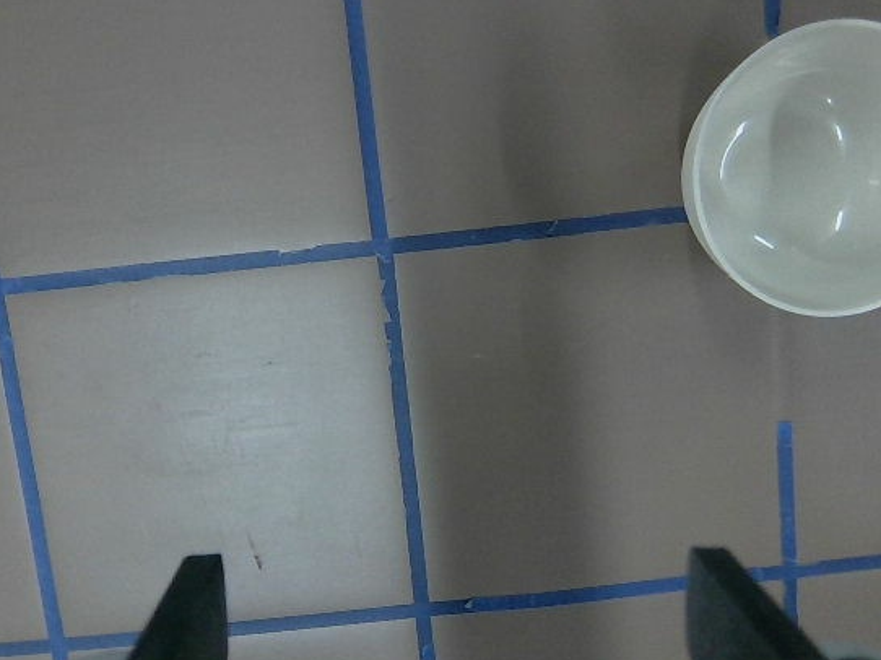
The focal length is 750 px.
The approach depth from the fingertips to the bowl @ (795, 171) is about 12.2 inches.
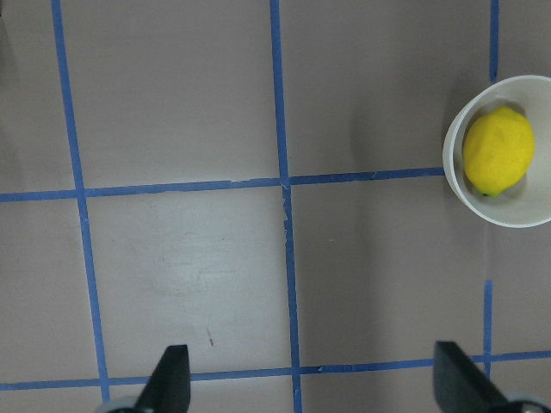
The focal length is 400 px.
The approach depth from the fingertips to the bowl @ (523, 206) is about 11.3 inches.
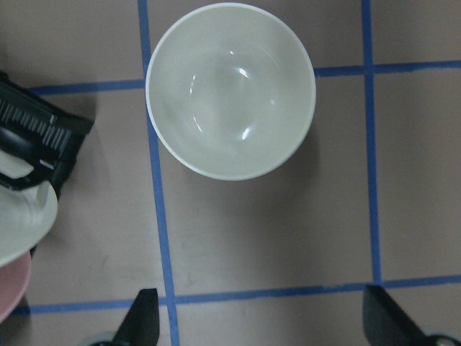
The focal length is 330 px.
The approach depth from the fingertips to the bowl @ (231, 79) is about 8.4 inches.
